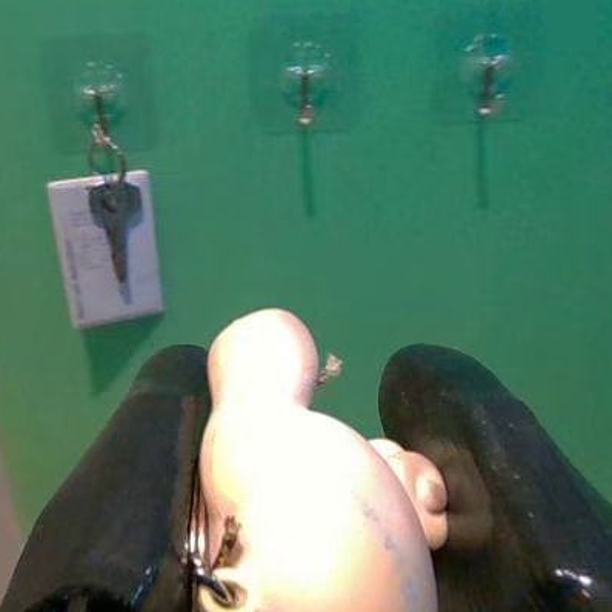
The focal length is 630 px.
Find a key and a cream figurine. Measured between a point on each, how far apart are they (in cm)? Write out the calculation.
Key: at (114, 202), depth ≈ 32.2 cm
Cream figurine: at (339, 514), depth ≈ 6.1 cm
Offset across the image ≈ 11.4 cm
Depth offset = 32.2 − 6.1 = 26.1 cm
Distance = √(offset across the image² + depth offset²) = √(11.4² + 26.1²) = 28.5 cm
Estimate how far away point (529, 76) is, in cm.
31.5
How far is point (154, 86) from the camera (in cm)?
30.9
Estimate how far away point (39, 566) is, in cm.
5.7
